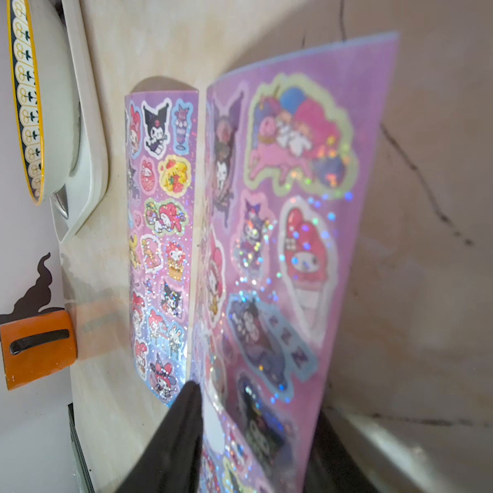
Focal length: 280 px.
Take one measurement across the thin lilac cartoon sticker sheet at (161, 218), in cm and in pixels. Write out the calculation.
Real size ≈ 16.4 cm
Edges: (161, 91), (161, 400)
Apparent size = 400 − 91 = 309 px
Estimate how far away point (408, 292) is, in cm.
6.2
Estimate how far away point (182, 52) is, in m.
0.118
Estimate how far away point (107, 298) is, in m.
0.260
